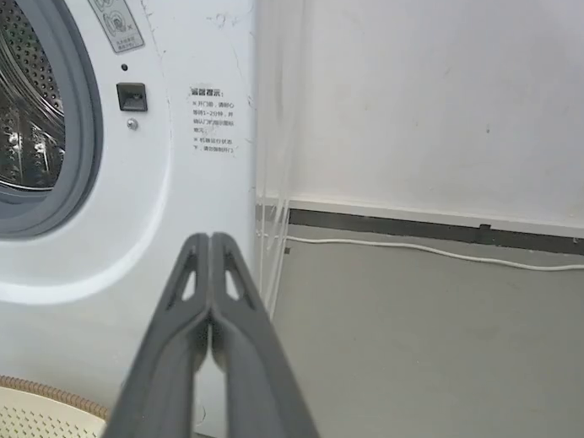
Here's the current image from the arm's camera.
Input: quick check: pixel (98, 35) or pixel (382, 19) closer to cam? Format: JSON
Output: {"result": "pixel (98, 35)"}
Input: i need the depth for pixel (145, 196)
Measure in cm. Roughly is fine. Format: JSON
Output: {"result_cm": 34}
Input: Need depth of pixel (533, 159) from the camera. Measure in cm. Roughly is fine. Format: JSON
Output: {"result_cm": 85}
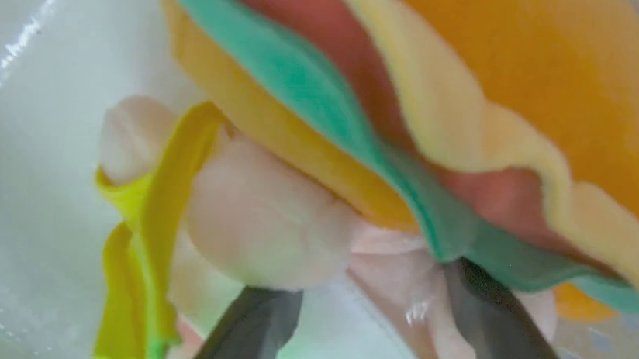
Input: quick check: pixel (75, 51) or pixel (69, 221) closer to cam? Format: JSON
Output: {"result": "pixel (75, 51)"}
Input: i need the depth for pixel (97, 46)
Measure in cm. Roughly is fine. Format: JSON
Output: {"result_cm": 13}
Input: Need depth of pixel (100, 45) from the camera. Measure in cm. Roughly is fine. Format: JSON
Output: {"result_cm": 13}
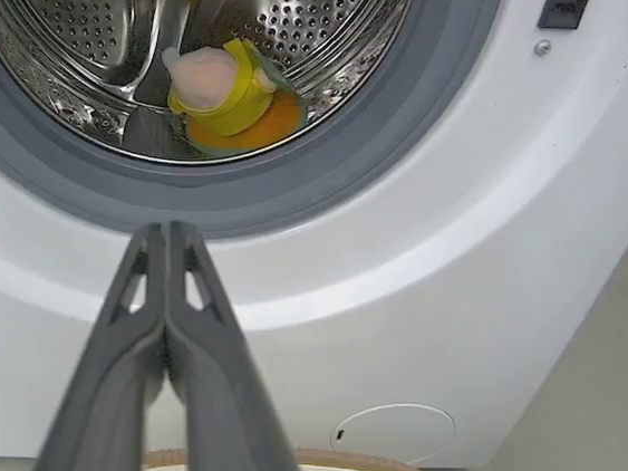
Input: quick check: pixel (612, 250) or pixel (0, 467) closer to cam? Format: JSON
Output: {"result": "pixel (612, 250)"}
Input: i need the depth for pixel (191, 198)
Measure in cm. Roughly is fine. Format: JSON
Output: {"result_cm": 40}
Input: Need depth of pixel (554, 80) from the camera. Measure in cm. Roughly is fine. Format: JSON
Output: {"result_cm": 36}
